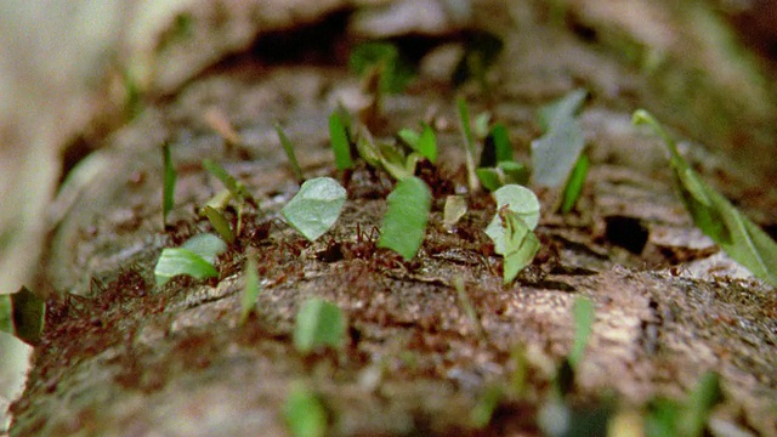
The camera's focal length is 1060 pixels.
longest extent of the green plant leaf in background near (468, 142): 2 cm
the green leaf fragment near (168, 183) camera range: 20 cm
the green plant leaf in background near (468, 142)/the cut leaf piece near (406, 217) farther from lens: The green plant leaf in background
